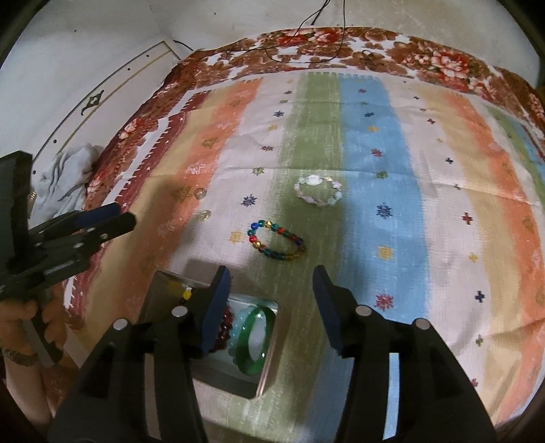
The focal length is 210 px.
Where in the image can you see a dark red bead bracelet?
(223,327)

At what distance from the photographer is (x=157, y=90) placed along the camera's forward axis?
745 millimetres

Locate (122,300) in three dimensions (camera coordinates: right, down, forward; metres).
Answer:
(-0.241, 0.128, 0.254)

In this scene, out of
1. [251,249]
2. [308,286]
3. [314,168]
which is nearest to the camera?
[308,286]

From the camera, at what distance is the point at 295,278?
237 millimetres

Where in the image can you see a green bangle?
[257, 341]

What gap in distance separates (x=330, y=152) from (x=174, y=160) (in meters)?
0.326

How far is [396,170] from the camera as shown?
0.275 m

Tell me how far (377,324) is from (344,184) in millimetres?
245

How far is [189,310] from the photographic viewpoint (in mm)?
79

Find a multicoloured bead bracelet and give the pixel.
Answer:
[277, 240]

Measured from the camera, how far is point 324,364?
0.175 meters

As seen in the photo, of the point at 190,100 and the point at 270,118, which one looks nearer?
the point at 270,118

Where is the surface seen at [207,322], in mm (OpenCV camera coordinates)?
(-27, 43, 77)

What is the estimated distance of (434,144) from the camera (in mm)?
282

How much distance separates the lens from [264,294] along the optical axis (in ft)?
0.771

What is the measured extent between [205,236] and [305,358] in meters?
0.208

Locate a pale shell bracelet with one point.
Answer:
(318, 191)

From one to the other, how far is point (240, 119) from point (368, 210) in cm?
34.2

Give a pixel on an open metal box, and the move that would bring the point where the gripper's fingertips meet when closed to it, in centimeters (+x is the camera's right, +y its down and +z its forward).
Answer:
[266,371], offset (-0.6, 8.2, 0.4)

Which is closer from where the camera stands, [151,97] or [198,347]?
[198,347]

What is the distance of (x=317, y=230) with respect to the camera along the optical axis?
261 mm
